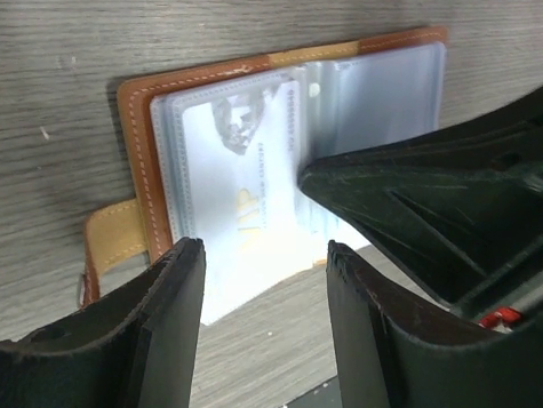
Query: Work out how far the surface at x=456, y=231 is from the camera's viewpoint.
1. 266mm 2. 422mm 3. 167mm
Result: 3
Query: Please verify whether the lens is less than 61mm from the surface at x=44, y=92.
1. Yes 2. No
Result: 2
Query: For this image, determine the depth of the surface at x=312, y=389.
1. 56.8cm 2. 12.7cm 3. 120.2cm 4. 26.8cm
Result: 4
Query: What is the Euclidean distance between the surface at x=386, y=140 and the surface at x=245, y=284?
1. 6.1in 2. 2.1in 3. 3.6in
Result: 3
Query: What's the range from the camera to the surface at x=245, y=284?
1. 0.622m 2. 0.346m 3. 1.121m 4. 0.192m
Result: 4
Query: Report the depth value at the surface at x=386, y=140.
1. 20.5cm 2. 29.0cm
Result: 1
